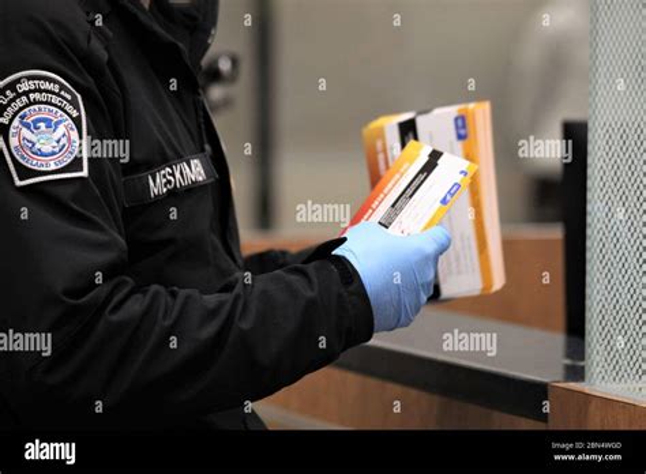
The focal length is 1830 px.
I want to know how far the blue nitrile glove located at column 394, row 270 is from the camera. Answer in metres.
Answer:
1.786 metres.
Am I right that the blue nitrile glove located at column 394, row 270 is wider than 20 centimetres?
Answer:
No.
